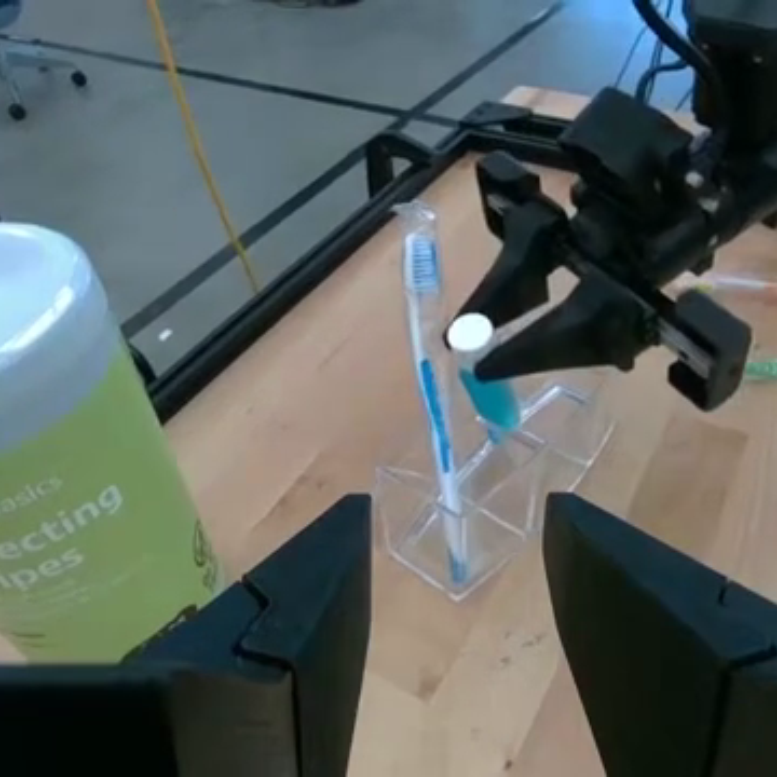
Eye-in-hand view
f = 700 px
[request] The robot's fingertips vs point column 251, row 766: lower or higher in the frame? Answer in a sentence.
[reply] In the frame, the robot's fingertips appear higher than point column 251, row 766.
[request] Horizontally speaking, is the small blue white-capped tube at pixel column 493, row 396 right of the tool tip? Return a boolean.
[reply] True
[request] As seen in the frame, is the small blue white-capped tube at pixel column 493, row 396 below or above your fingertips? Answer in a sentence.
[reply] The small blue white-capped tube at pixel column 493, row 396 appears above the fingertips in the frame.
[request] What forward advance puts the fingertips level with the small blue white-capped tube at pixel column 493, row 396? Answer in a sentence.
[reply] Looking down the gripper's axis, the fingertips are behind the small blue white-capped tube at pixel column 493, row 396 by 25.6 cm.
